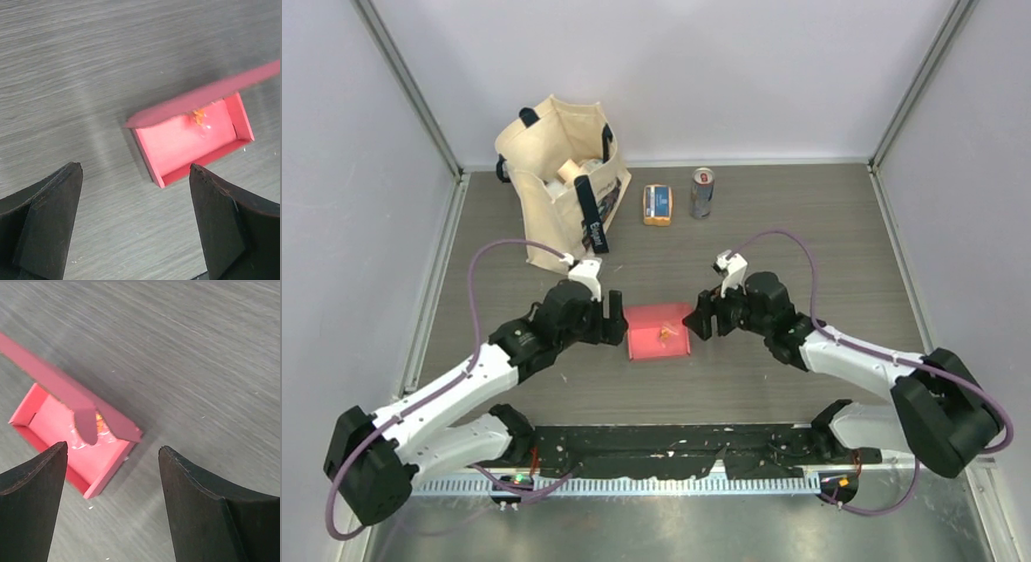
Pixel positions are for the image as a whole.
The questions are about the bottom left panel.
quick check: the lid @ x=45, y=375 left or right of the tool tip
Should be left.
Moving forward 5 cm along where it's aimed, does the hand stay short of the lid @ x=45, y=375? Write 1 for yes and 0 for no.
0
